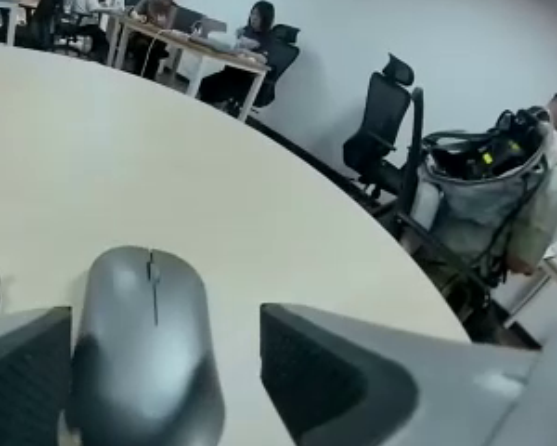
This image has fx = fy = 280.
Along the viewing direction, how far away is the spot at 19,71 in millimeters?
241 mm.
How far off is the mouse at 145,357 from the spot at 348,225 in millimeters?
285 mm.
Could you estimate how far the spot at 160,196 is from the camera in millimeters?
210 mm.
